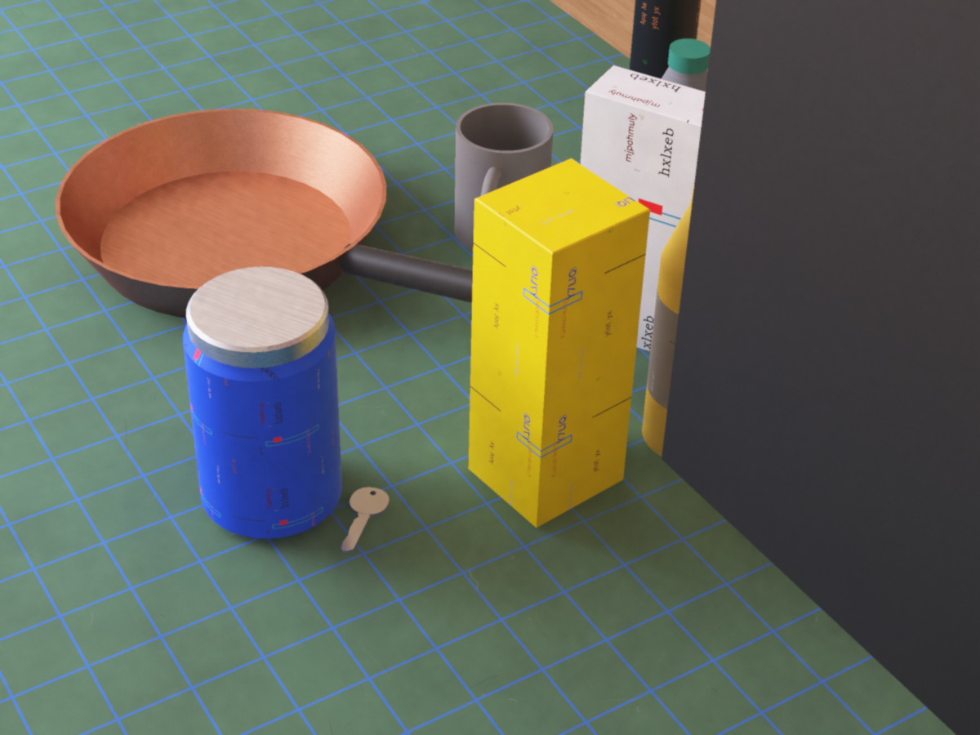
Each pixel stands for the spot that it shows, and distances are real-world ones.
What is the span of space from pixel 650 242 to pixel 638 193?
0.122 ft

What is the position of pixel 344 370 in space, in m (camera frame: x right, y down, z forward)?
(-0.099, 0.002, 1.145)

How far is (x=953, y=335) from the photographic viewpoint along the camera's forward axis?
2.180 ft

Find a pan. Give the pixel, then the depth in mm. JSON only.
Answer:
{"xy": [233, 207], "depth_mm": 1289}

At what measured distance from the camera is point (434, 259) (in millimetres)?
1249

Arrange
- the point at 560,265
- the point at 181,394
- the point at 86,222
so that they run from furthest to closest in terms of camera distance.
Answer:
the point at 86,222 → the point at 181,394 → the point at 560,265

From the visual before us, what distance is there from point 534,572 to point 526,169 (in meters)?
0.336

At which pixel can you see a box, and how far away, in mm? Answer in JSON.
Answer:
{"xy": [554, 337], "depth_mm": 941}

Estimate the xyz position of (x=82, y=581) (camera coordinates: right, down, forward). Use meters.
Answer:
(-0.239, 0.126, 0.986)

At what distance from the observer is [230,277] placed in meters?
0.975

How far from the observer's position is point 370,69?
57.86 inches

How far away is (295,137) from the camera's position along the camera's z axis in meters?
1.318

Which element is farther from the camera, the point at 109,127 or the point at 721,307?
the point at 109,127

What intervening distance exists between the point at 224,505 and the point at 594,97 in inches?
13.68

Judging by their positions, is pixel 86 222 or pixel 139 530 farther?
pixel 86 222

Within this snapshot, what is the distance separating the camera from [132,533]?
1018 millimetres

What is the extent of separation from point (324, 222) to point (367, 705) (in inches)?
18.36

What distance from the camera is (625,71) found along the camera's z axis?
1095 millimetres

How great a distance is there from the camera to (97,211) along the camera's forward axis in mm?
1260
